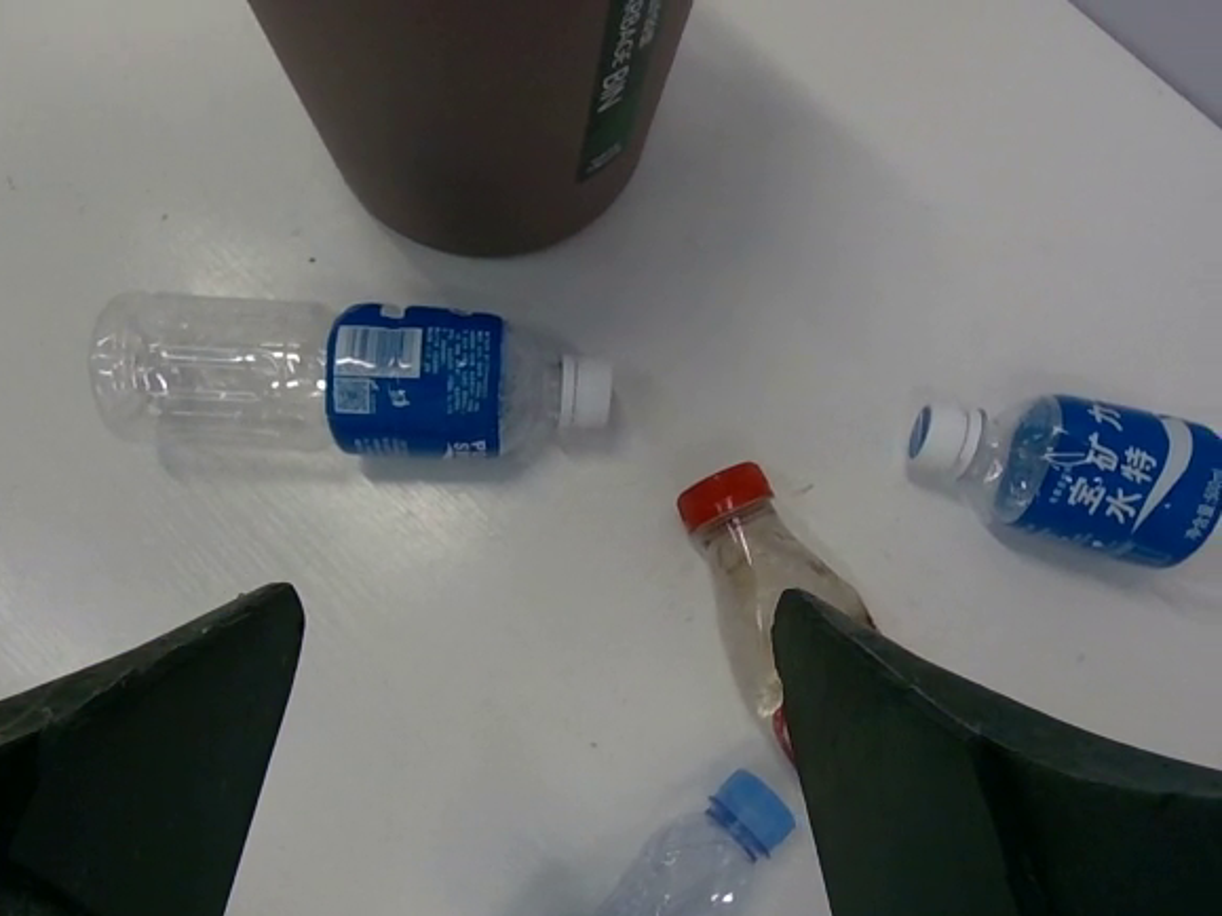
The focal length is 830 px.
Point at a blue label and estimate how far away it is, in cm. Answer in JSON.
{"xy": [412, 374], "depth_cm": 32.6}
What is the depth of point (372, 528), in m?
0.38
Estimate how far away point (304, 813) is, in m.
0.36
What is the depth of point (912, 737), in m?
0.09
